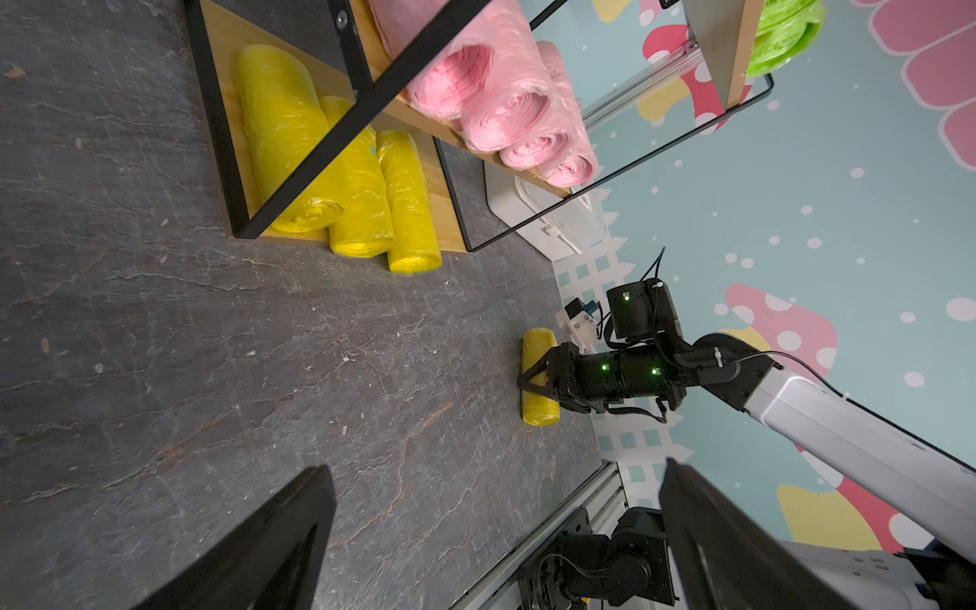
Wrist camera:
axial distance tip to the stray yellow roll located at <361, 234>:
21.5 centimeters
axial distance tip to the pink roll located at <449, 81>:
15.2 centimeters
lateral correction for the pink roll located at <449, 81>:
Left
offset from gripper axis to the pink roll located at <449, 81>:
Left by 2.3 centimeters, up by 10.2 centimeters
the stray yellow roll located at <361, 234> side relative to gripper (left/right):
Left
